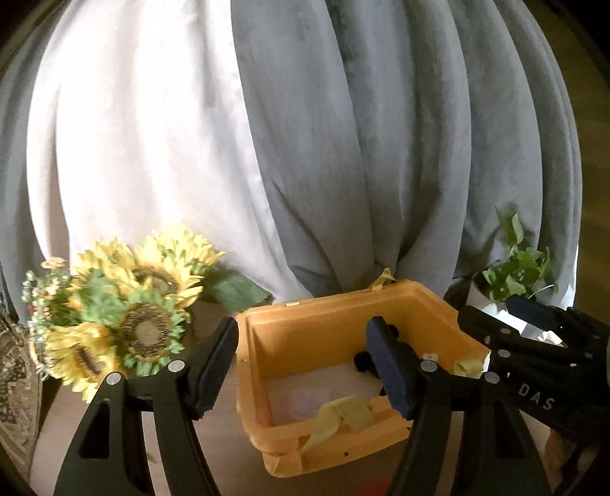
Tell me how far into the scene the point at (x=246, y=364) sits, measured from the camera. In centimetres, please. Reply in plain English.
Maybe 21.8 centimeters.

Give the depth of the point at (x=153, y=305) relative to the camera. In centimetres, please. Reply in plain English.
Roughly 16.5 centimeters.

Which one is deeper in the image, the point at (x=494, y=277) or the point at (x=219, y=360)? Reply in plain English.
The point at (x=494, y=277), it's more distant.

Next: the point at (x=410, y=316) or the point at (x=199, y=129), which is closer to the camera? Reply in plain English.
The point at (x=199, y=129), I think.

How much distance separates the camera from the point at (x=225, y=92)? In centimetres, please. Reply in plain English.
I'd estimate 28.0 centimeters.

